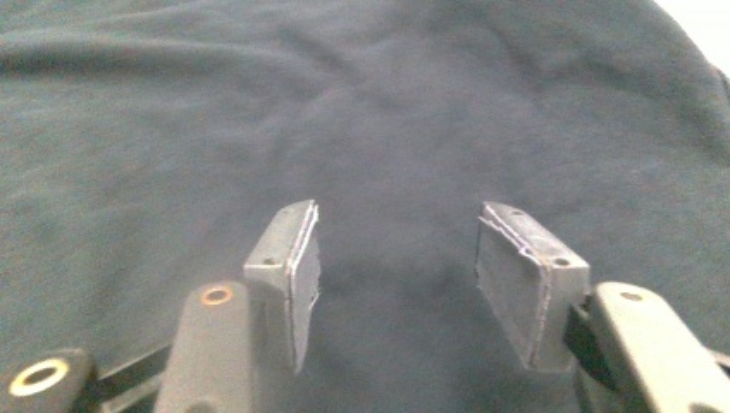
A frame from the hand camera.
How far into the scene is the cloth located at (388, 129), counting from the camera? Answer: 19.0 cm
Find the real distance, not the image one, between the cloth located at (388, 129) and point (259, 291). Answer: 13.4 cm
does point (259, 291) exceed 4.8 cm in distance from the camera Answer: Yes
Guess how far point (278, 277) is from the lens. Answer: 7.2 cm
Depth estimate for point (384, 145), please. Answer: 18.6 cm
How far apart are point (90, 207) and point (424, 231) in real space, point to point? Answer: 15.3 cm
